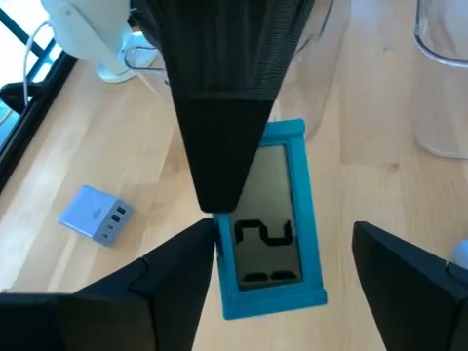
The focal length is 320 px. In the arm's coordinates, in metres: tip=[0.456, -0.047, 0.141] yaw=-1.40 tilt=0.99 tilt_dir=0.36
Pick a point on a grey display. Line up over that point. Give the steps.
Grey display: pixel (270, 229)
Spot straight below the gripper: (282, 233)
Error right in the picture ≈ -0.003 m
Error up in the picture ≈ -0.001 m
Picture right, in the arm's axes = (cos(yaw), sin(yaw)) = (cos(-1.40), sin(-1.40)) = (0.170, -0.985)
Picture up, in the arm's axes = (-sin(yaw), cos(yaw)) = (0.985, 0.170)
Move = error right × picture right + error up × picture up = -0.003 × (0.170, -0.985) + (-0.001) × (0.985, 0.170) = (-0.001, 0.003) m
Goal = tip + move = (0.456, -0.047) + (-0.001, 0.003) = (0.455, -0.044) m
Distance to move = √((-0.001)² + 0.003²) = 0.003 m
Lined up already (within 0.02 m)? 0.003 < 0.02, so yes
